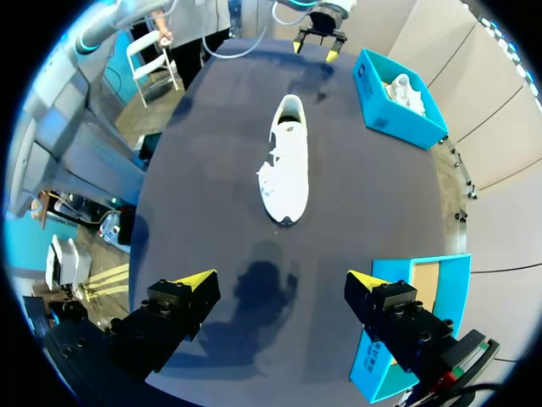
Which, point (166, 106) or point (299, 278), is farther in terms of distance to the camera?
point (166, 106)

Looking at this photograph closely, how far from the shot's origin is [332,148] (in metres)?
0.458

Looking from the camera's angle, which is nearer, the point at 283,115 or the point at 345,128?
the point at 283,115

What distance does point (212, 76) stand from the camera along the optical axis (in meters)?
0.508

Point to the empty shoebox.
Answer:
(456,284)

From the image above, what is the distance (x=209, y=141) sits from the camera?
0.437 meters

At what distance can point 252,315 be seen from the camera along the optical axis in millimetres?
347

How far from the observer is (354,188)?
0.436 meters

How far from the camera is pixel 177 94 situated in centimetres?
138.7

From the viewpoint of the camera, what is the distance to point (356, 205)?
0.426m

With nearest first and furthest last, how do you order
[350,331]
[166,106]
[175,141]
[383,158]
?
[350,331] → [175,141] → [383,158] → [166,106]

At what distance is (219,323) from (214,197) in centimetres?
30.0

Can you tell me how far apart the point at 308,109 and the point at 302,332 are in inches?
24.12

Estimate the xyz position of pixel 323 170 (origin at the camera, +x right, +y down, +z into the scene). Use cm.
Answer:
(10.4, -9.9, 44.1)

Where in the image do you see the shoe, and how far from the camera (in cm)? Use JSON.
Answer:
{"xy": [286, 161], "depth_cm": 35.5}

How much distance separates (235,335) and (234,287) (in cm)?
12.5

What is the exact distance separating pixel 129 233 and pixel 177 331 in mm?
1072

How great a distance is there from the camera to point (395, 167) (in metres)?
0.466

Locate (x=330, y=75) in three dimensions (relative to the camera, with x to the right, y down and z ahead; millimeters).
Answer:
(190, -529, 549)
